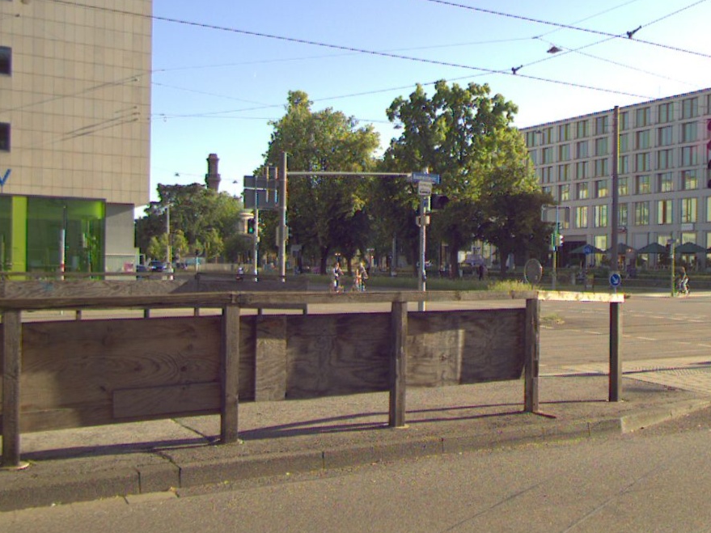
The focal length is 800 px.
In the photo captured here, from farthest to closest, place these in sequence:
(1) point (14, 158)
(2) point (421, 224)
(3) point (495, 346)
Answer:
(2) point (421, 224)
(1) point (14, 158)
(3) point (495, 346)

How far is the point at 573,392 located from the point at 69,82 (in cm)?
3501

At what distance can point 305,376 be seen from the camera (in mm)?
6175

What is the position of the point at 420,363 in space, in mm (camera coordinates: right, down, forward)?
(547, 785, 6672)

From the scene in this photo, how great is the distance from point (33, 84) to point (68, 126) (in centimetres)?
229

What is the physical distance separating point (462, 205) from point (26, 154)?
34.3 meters

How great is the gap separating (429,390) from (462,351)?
1443 mm

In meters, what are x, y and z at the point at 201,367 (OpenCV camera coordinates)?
(-1.10, 0.69, 5.77)

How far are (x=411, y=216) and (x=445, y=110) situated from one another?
37.4ft

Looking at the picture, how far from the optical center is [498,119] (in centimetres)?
6541

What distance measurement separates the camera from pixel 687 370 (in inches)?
387

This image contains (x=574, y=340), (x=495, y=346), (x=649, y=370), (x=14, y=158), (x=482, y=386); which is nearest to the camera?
(x=495, y=346)

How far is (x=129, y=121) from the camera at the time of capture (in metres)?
39.2

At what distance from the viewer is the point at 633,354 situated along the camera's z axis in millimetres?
11921

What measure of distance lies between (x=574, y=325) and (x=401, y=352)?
11794 millimetres

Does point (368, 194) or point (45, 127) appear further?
point (368, 194)

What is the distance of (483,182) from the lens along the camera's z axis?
57925 millimetres

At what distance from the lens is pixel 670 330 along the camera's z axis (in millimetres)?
16376

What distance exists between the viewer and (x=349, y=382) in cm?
634

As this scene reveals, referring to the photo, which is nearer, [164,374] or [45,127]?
[164,374]

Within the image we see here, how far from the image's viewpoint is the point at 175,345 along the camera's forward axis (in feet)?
18.6

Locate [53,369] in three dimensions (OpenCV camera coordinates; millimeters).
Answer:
(-1964, 642, 5306)

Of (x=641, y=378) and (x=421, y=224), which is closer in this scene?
(x=641, y=378)
